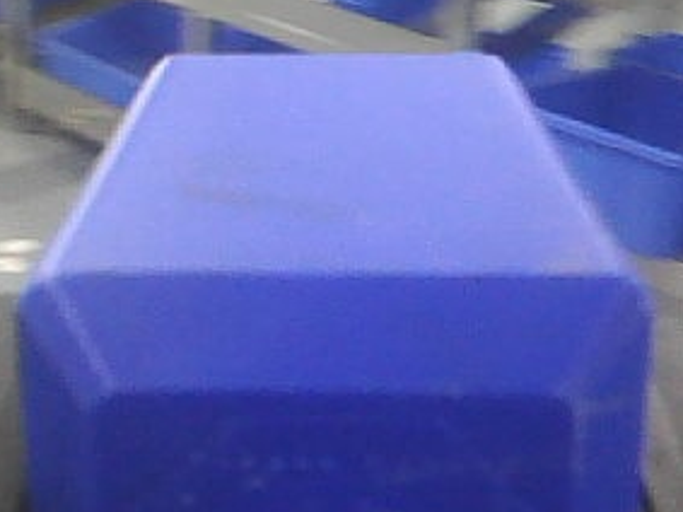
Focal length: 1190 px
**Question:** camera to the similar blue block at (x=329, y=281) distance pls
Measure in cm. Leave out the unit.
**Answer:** 8.1

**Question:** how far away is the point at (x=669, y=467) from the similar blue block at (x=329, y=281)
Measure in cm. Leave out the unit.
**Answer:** 3.1

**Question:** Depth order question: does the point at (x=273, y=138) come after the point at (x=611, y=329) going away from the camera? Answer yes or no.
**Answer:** Yes

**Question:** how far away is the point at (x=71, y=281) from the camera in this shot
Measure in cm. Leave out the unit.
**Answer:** 8.1

